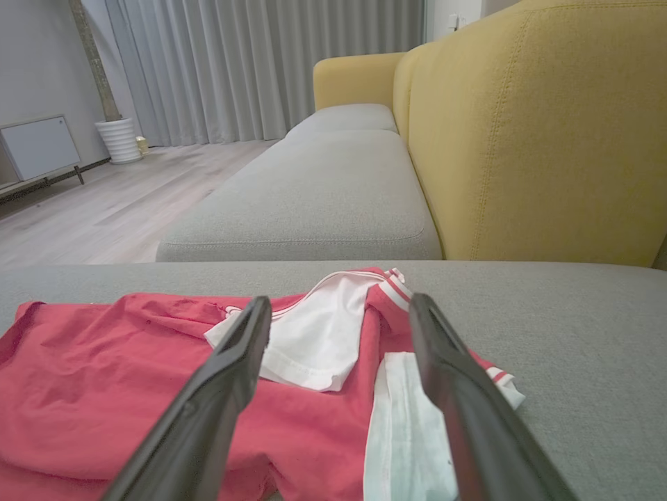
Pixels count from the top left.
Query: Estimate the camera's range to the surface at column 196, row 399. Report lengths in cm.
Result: About 7 centimeters.
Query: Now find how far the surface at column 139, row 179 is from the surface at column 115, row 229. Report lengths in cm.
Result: About 109 centimeters.
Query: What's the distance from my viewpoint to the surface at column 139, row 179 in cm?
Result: About 262 centimeters.
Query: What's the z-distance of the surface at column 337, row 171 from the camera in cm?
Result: About 88 centimeters.
